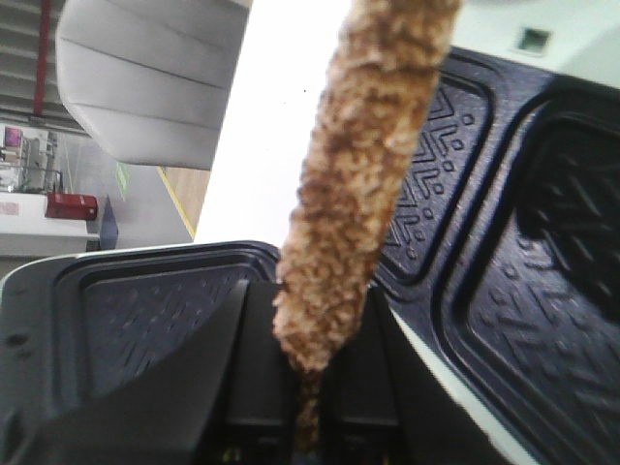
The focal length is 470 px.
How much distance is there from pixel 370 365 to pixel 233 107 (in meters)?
0.572

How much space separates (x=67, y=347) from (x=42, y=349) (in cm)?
1.0

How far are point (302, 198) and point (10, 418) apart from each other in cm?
17.3

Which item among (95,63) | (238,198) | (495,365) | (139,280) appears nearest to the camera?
(495,365)

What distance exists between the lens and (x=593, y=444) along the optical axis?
0.172 metres

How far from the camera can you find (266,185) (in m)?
0.526

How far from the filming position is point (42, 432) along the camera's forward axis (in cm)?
6.2

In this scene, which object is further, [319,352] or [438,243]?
[438,243]

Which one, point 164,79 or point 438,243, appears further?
point 164,79

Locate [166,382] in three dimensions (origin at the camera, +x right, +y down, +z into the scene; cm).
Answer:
(-2.3, 2.7, 7.4)

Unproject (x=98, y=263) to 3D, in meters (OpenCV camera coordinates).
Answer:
(-0.123, 0.031, 0.276)

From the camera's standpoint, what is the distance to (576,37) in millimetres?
187

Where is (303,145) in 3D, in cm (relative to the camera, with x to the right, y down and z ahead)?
(-0.7, -6.4, 46.4)

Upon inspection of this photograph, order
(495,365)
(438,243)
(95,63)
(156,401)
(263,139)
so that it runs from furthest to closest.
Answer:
(95,63)
(263,139)
(438,243)
(495,365)
(156,401)

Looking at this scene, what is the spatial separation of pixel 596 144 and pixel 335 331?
0.485ft

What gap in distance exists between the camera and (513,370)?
201 mm

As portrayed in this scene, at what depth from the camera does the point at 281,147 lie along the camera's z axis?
0.503m

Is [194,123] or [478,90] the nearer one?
[478,90]

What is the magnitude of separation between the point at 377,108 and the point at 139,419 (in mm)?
56

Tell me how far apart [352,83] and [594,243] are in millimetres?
151

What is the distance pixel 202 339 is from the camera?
86mm

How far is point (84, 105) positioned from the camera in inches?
47.50

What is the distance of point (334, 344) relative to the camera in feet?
0.287
